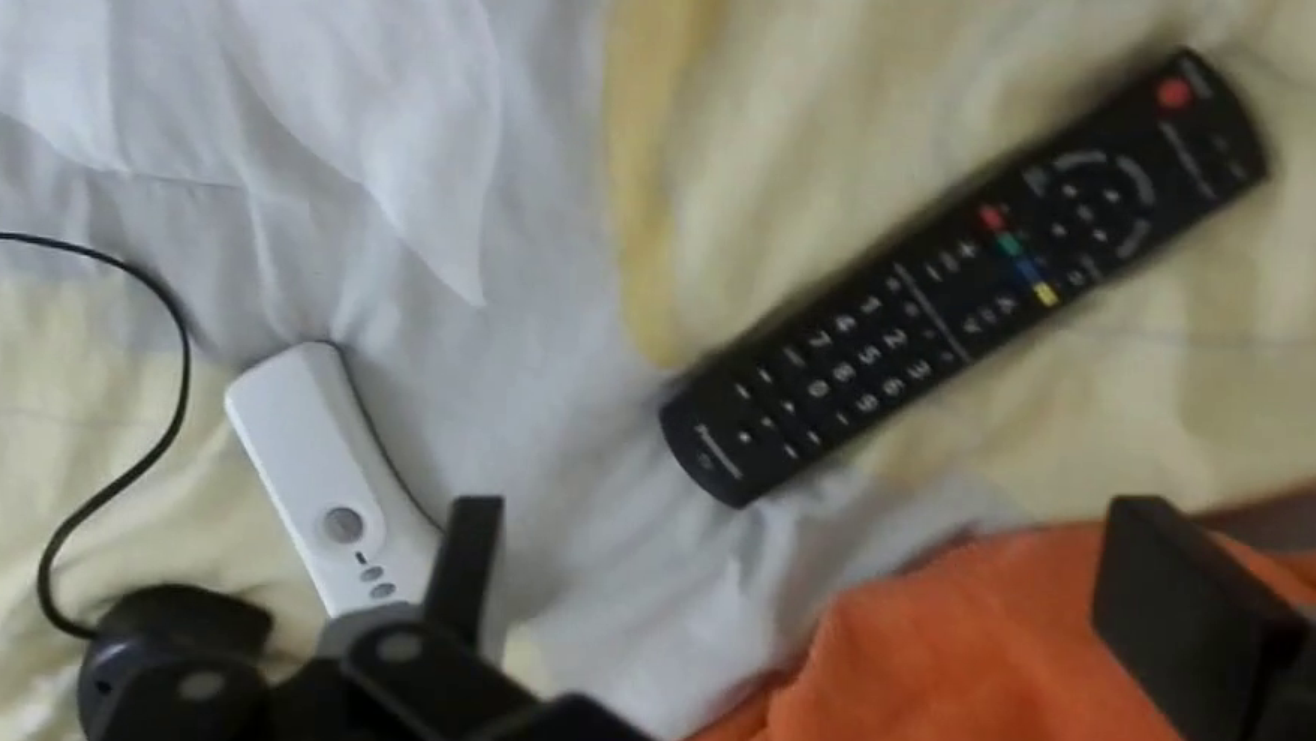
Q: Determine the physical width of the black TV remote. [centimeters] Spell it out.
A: five centimetres
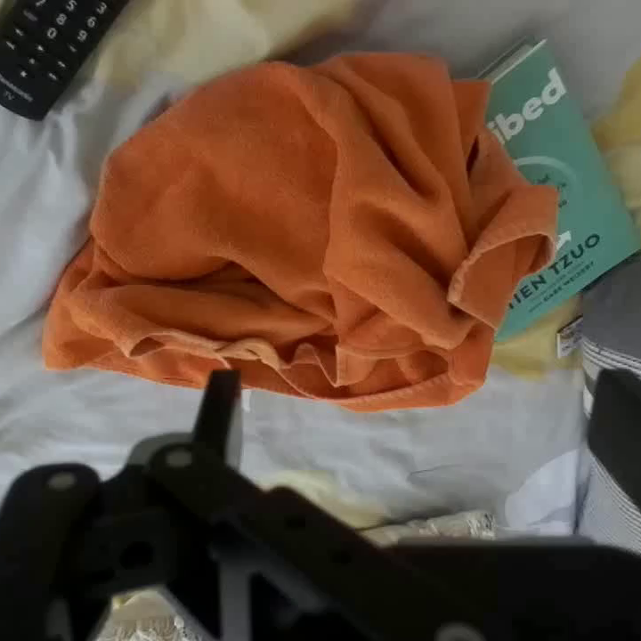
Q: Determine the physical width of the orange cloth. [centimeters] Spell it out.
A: thirty-one centimetres
